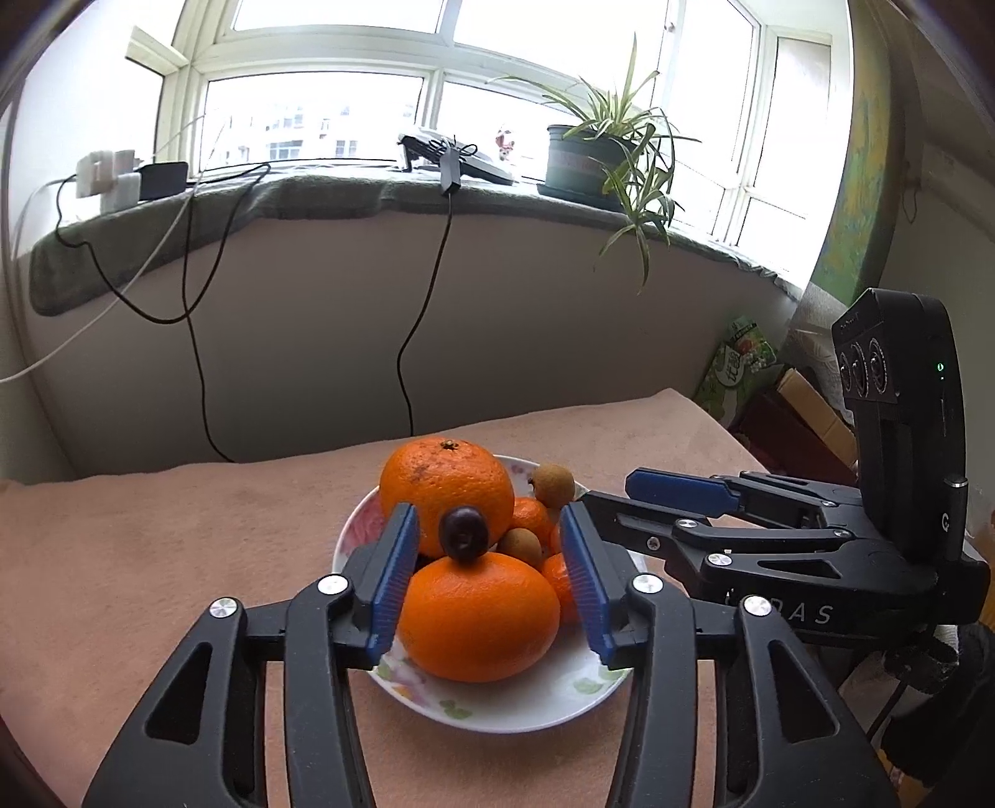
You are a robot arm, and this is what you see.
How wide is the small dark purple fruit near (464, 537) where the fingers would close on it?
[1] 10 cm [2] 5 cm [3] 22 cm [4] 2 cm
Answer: 4
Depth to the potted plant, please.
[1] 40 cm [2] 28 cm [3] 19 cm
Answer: 1
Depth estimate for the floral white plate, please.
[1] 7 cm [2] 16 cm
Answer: 2
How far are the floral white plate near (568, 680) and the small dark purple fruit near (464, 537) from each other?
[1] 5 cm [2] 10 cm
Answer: 2
